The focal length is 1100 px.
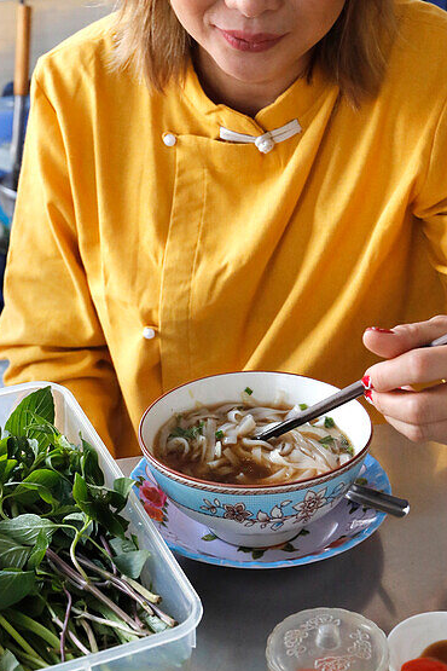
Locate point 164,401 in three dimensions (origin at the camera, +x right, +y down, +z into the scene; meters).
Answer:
(-0.06, 0.07, 1.19)

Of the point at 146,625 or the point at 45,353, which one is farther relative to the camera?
the point at 45,353

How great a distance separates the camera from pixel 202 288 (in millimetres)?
1519

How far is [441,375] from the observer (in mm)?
1119

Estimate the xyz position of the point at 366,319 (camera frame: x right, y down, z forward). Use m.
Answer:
(0.20, -0.02, 1.57)

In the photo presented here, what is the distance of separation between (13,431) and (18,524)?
0.18 meters

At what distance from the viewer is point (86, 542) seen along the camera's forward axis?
0.98 metres

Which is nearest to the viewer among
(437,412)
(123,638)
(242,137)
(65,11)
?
(123,638)

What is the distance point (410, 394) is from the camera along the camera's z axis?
1.13 m

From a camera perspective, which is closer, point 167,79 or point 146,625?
point 146,625

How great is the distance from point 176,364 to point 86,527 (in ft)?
2.09

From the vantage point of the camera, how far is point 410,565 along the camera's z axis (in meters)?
1.11

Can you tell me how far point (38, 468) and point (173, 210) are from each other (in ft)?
1.94

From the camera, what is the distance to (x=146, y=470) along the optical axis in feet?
4.01

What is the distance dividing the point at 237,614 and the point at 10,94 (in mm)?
2345

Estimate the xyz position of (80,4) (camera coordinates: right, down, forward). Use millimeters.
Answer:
(-355, -812, 2841)

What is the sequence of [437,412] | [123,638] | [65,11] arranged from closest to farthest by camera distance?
1. [123,638]
2. [437,412]
3. [65,11]

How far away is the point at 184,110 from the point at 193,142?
52 mm

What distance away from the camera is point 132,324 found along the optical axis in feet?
5.09

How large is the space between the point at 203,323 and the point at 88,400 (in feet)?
0.65

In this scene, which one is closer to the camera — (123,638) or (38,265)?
(123,638)

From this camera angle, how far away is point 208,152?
4.94 feet

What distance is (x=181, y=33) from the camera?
1.50 meters
